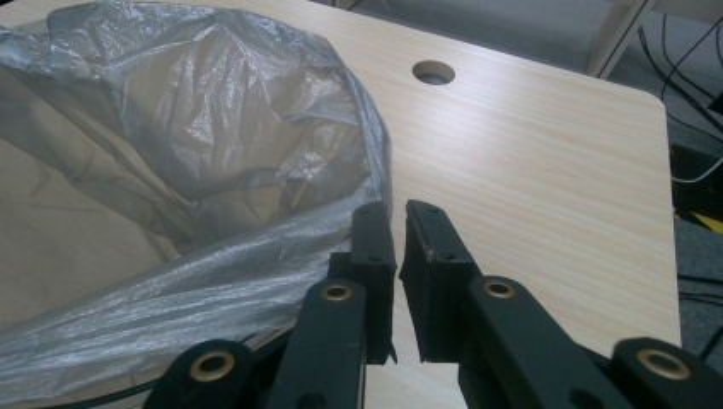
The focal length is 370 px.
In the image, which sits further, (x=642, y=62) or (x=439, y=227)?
(x=642, y=62)

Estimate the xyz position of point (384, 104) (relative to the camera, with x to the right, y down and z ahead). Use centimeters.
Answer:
(2.6, -10.7, 39.0)

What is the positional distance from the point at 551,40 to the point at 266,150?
201.6 cm

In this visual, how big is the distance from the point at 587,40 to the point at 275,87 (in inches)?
83.06

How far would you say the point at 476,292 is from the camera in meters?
0.070

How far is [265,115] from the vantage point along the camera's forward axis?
182 millimetres

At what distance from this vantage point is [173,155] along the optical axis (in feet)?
0.596

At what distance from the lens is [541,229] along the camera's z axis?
0.301 meters

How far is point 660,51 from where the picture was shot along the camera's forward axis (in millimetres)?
1669

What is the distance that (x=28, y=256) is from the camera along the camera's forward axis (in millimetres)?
259

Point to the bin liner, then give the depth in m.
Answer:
[196,161], 0.183 m

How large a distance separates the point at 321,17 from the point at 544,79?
29.7cm

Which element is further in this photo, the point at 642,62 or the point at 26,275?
the point at 642,62

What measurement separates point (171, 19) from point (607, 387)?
215mm

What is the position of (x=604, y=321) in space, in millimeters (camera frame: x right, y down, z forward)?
(170, 80, 256)

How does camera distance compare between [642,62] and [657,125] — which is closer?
[657,125]

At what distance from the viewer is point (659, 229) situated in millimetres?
305

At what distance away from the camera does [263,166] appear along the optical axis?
0.184m
